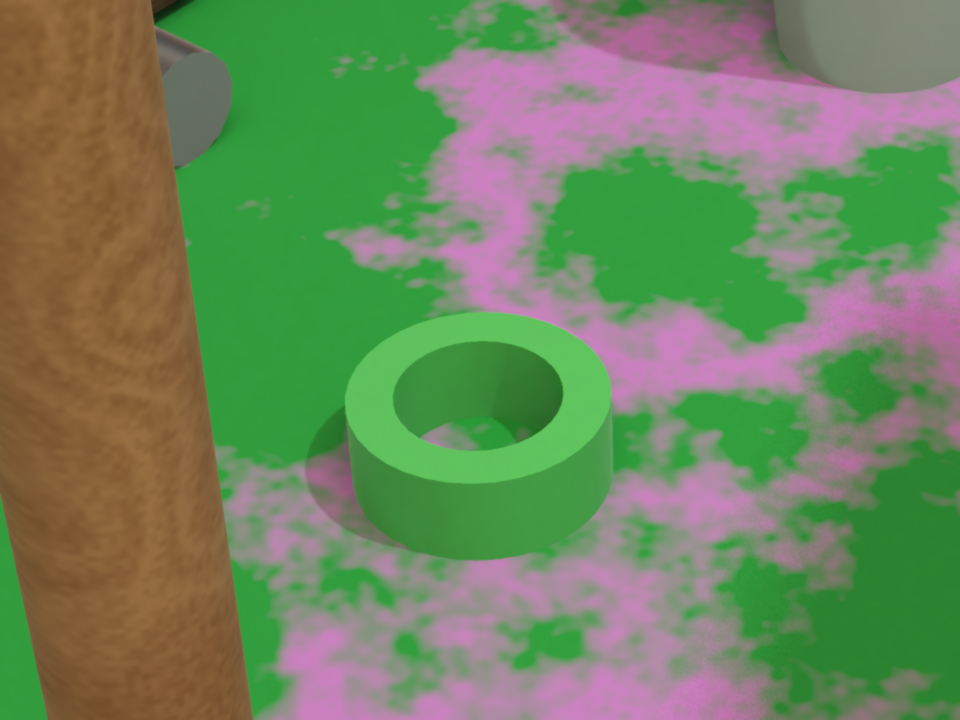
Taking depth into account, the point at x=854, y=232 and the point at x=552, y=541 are 0.113 m apart.
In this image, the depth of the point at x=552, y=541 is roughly 0.511 m.
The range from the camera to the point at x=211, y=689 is 0.278 m.
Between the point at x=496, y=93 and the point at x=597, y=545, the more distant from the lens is the point at x=496, y=93.
